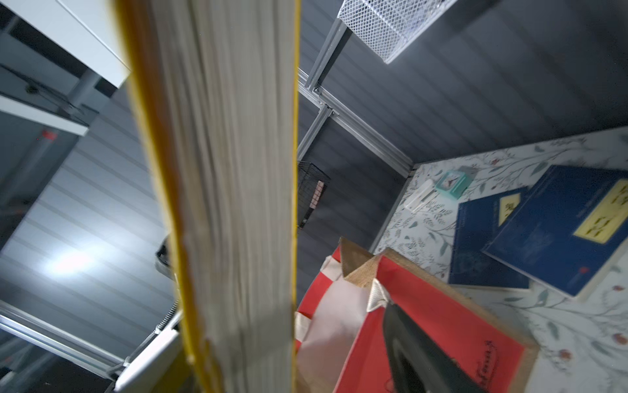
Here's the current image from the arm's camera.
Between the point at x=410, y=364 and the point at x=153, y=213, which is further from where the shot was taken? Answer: the point at x=153, y=213
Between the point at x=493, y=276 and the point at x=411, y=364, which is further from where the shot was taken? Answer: the point at x=493, y=276
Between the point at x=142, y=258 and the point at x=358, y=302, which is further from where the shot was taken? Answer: the point at x=142, y=258
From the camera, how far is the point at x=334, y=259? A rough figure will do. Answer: 405 mm
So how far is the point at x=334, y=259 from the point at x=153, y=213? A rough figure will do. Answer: 554 mm
